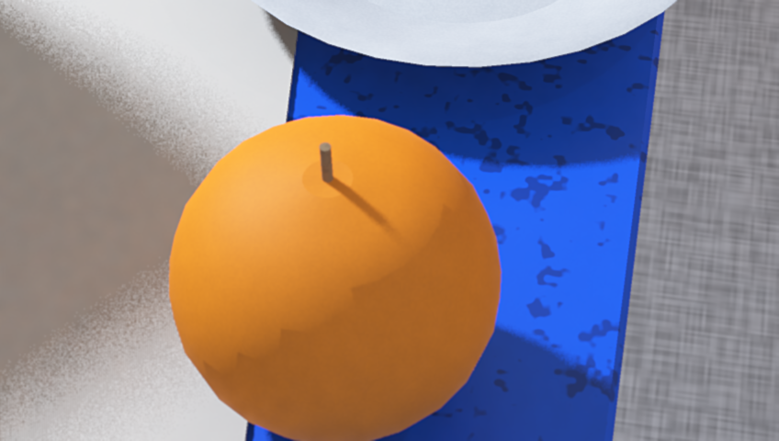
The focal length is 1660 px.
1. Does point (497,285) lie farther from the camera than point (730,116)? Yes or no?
no
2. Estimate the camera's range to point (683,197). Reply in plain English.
About 61.7 inches from the camera.
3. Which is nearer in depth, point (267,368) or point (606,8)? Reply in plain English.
Should be point (267,368).
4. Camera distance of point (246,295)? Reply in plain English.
Its depth is about 13.9 inches.
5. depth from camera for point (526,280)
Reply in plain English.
I'd say 17.1 inches.
